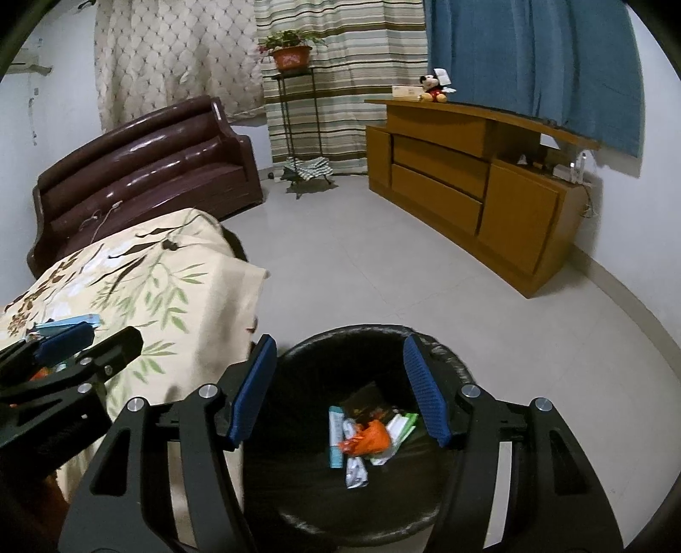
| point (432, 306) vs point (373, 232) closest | point (432, 306) |
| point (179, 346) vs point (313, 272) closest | point (179, 346) |
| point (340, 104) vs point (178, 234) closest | point (178, 234) |
